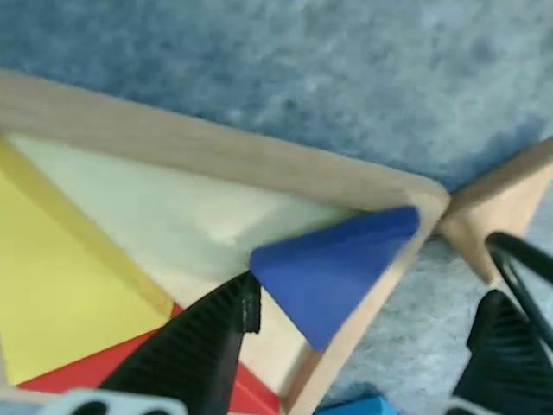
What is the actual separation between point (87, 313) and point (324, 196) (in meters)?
0.079

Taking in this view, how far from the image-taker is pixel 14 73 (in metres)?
0.084

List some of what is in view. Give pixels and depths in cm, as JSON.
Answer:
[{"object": "tray", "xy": [217, 151], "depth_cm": 8.8}]

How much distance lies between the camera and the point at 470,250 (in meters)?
0.107

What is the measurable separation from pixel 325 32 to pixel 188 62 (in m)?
0.030

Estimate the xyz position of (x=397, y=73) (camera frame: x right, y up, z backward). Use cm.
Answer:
(2.5, 3.0, -8.8)

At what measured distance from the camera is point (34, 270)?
4.14 inches

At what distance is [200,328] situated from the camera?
9.5 cm

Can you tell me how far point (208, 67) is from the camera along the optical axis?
8.5 centimetres

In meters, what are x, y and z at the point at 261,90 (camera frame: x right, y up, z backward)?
(-0.006, 0.027, -0.088)

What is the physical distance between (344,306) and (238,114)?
6.1 centimetres

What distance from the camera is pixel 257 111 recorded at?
0.299 ft

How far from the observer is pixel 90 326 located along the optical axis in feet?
0.389

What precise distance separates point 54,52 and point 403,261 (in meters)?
0.099

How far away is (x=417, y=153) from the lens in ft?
0.326

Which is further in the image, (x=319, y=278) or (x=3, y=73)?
(x=319, y=278)

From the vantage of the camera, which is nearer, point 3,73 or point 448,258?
point 3,73
